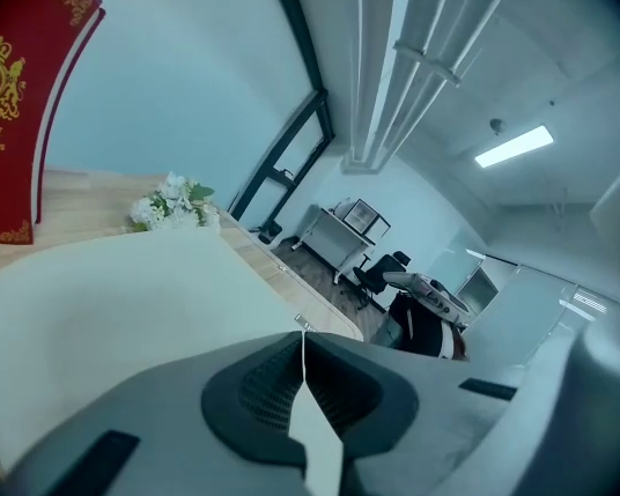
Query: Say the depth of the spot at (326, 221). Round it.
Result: roughly 3.05 m
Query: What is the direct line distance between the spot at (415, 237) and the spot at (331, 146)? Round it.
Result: roughly 2.22 m
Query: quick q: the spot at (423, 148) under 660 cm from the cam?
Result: yes
